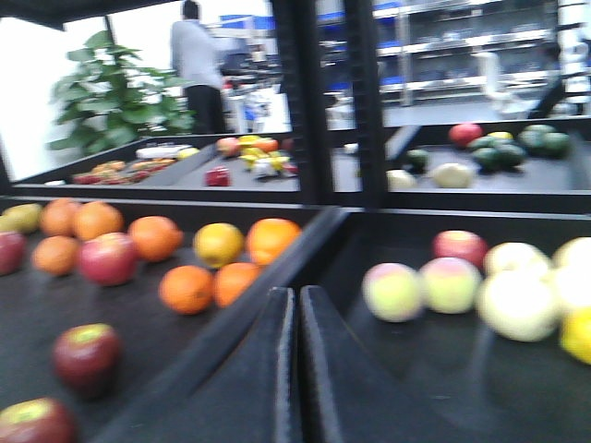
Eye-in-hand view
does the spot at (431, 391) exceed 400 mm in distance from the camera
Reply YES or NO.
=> YES.
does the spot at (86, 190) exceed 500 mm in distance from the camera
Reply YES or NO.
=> YES.
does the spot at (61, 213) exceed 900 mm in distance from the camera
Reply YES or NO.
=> YES.
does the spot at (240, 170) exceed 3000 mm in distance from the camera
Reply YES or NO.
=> NO.
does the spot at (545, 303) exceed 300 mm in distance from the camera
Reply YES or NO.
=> YES.
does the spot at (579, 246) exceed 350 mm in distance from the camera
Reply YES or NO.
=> YES.
